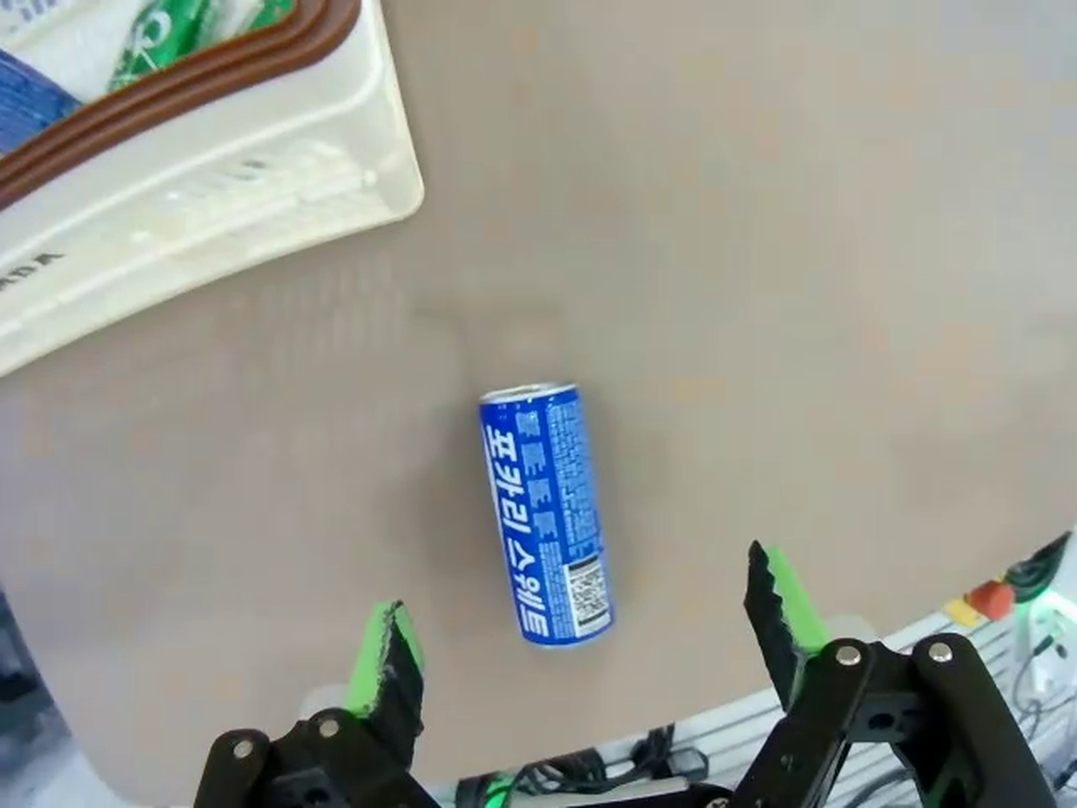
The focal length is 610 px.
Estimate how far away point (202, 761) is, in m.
0.337
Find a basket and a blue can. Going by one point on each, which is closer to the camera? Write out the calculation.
Basket: pixel (219, 177), depth ≈ 16.4 cm
Blue can: pixel (549, 510), depth ≈ 28.8 cm
Compare the depths: 16.4 < 28.8
Closer to the camera: basket
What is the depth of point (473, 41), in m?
0.309
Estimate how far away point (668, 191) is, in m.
0.328
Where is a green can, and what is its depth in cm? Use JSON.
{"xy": [167, 39], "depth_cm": 24.8}
